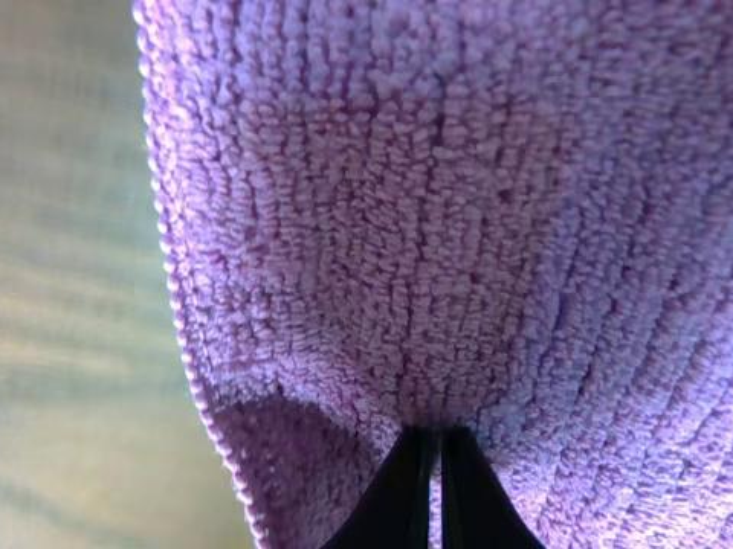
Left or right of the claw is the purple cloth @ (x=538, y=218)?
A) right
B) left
A
